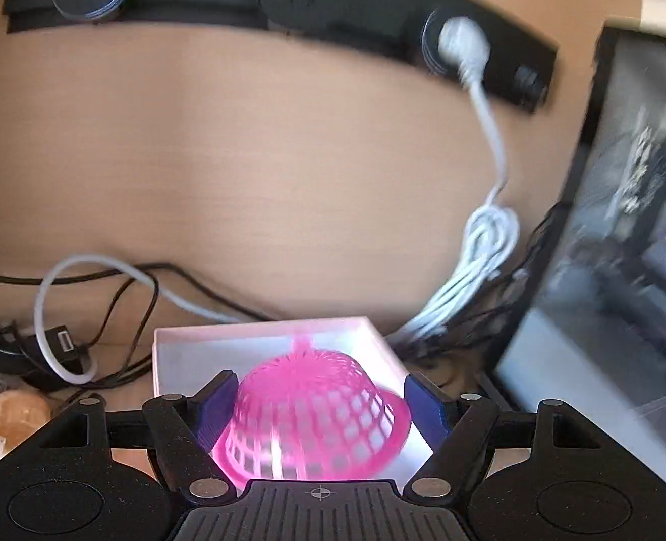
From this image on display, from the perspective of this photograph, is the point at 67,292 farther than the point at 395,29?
Yes

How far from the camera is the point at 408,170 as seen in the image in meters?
0.33

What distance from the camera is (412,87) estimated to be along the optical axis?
28.9 centimetres

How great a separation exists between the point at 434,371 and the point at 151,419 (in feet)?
1.21

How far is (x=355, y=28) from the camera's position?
9.45 inches

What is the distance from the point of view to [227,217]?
30.0 centimetres

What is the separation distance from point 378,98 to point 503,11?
0.16 m

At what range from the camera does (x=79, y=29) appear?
18.8cm

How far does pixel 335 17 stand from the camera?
208 mm

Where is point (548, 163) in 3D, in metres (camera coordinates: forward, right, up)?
(0.368, 0.246, 0.125)

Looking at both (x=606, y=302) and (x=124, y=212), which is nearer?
(x=124, y=212)

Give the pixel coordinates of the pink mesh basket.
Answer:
(314, 409)

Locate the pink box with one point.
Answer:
(218, 343)

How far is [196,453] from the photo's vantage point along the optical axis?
6.9cm

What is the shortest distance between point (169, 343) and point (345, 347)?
16.1 centimetres

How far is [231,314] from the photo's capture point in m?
0.33

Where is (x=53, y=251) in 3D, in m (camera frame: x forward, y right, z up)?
(0.257, -0.237, 0.020)

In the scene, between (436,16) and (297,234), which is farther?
(297,234)

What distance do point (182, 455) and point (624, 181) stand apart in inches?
13.91
